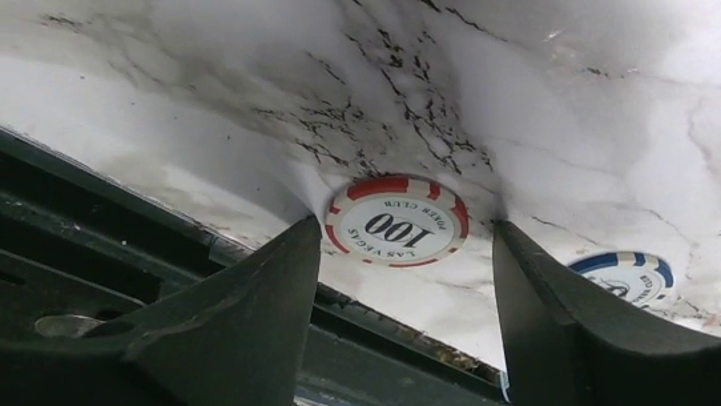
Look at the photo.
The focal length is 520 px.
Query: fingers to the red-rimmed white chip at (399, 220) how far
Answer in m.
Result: Close to 0.006 meters.
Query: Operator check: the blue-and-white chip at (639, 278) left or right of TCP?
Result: Right, I think.
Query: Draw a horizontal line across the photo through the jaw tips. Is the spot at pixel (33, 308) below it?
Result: Yes.
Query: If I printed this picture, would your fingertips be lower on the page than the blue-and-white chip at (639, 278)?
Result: No.
